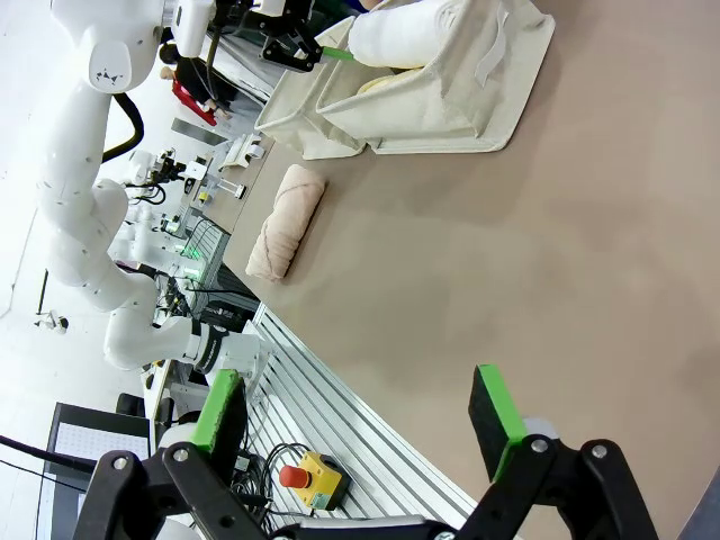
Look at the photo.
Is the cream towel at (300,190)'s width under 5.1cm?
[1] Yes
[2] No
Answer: 2
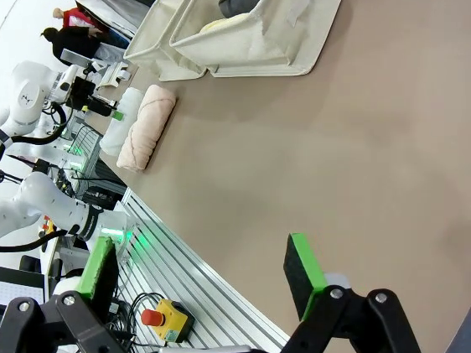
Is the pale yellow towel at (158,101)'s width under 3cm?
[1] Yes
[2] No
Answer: 2
